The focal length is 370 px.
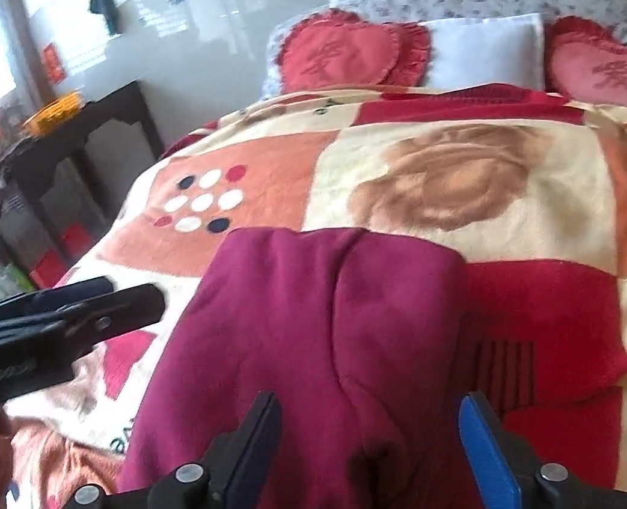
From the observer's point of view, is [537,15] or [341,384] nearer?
[341,384]

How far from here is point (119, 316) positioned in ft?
0.47

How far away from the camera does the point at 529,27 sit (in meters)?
0.67

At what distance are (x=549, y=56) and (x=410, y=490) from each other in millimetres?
967

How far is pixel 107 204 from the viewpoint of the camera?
2.33 meters

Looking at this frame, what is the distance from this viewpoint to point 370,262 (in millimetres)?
228

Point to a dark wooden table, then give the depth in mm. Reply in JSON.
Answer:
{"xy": [78, 137], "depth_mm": 1409}

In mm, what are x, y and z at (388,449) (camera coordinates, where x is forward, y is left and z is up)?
(131, -29, -77)

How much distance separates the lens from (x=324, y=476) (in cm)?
13.4

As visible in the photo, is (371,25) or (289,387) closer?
(289,387)

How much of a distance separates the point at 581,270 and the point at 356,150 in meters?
0.27

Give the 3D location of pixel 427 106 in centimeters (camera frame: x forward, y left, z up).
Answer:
(46.6, -14.9, 20.9)

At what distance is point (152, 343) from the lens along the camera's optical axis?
1.086ft

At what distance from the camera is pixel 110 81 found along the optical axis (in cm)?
168.5

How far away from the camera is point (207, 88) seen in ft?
5.17

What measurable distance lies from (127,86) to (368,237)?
1.87 meters

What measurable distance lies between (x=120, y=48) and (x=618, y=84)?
206.7cm

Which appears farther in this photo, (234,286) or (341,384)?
(234,286)
